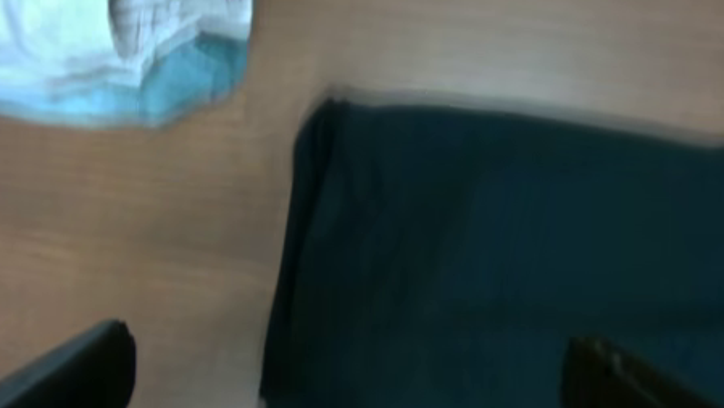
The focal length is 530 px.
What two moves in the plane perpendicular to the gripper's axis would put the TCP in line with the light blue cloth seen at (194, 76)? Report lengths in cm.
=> left 10.2 cm / down 2.6 cm
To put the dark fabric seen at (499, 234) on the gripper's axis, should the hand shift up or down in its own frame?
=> down
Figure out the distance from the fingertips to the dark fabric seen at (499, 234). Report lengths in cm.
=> approximately 30.8 cm
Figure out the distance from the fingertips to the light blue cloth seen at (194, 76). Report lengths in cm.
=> approximately 27.9 cm
